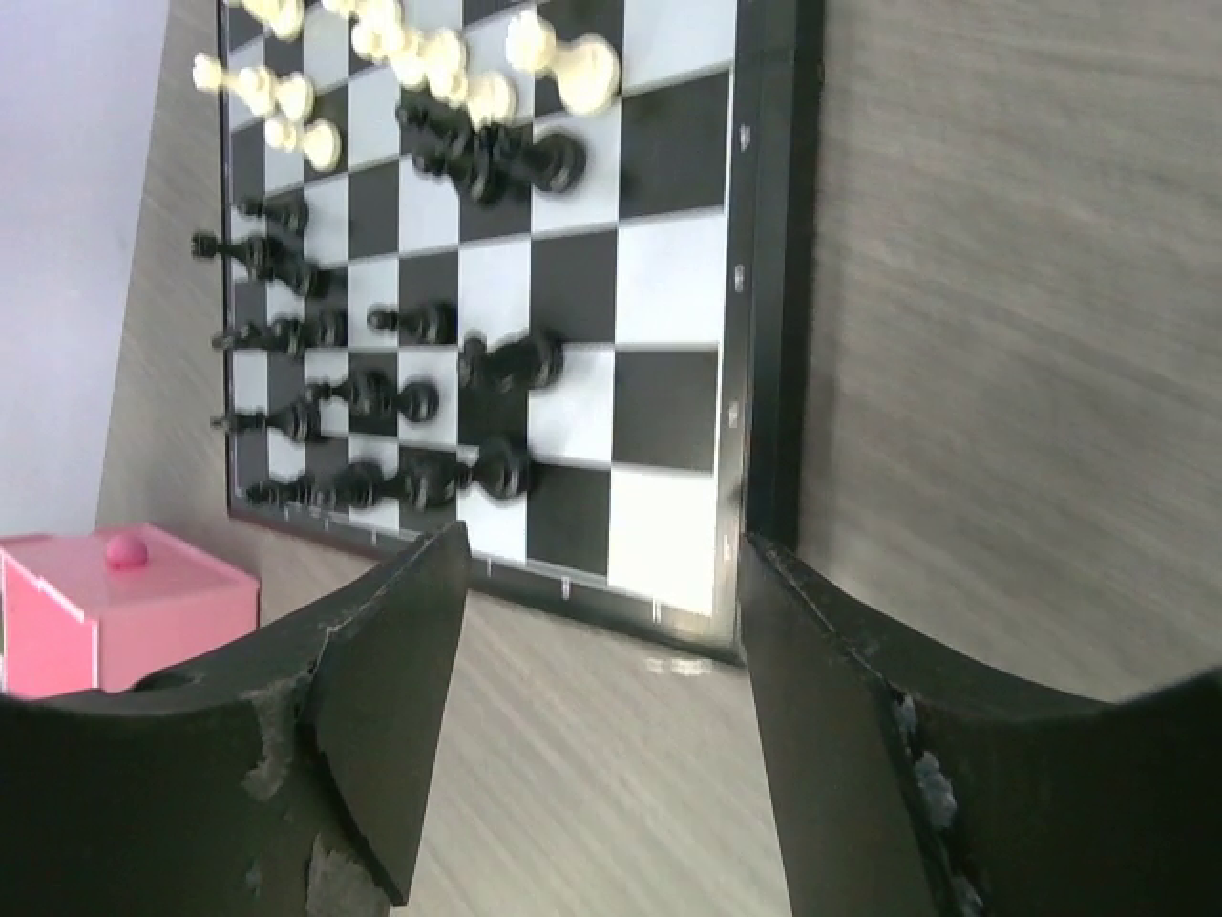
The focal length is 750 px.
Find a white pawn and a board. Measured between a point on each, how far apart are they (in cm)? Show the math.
White pawn: at (583, 65), depth ≈ 18.5 cm
Board: at (669, 268), depth ≈ 18.3 cm
Offset across the image ≈ 5.6 cm
Depth offset = 18.5 - 18.3 = 0.2 cm
Total distance = √(offset across the image² + depth offset²) = √(5.6² + 0.2²) = 5.6 cm
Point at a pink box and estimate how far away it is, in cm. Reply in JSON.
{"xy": [107, 631], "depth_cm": 31.3}
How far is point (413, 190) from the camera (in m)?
0.243
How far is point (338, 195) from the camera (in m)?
0.270
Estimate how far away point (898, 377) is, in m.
0.166
